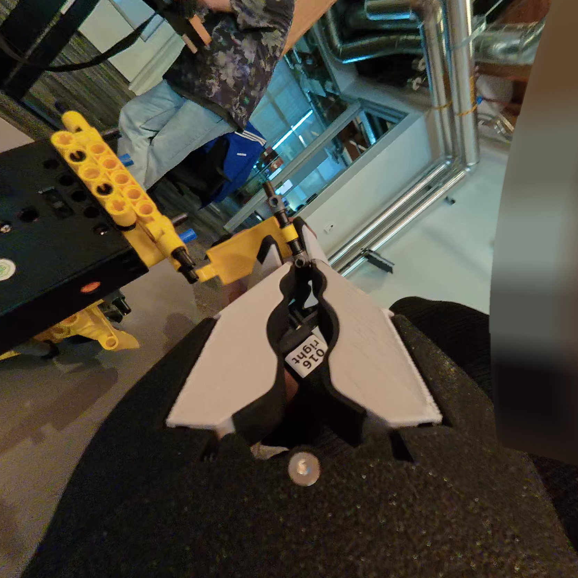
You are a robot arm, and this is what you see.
1. Estimate the distance that separates the thin black axle seen at x=279, y=207 and the patterned shirt seen at x=232, y=56. Roughly is fine.
around 67 inches
2. Estimate the distance between the camera and the patterned shirt seen at x=232, y=56. Roughly is fine.
around 55 inches
3. What's the range from the camera to the thin black axle seen at x=279, y=207? Roughly is fine.
around 5 inches
4. Need depth of the spot at pixel x=473, y=204 from the camera. Roughly is fine.
around 102 inches
5. depth check: the spot at pixel x=260, y=433 beyond the spot at pixel x=464, y=192?
no
6. Ranking the spot at pixel x=25, y=519 and the spot at pixel x=332, y=440 by distance from the camera, which comes out farther?
the spot at pixel x=332, y=440
7. how far away is the spot at pixel x=360, y=285 from the camera in this shot
Roughly is fine.
around 115 inches
8. What's the distance to the spot at pixel x=68, y=289 from the camera position? Roughly is fine.
around 4 inches
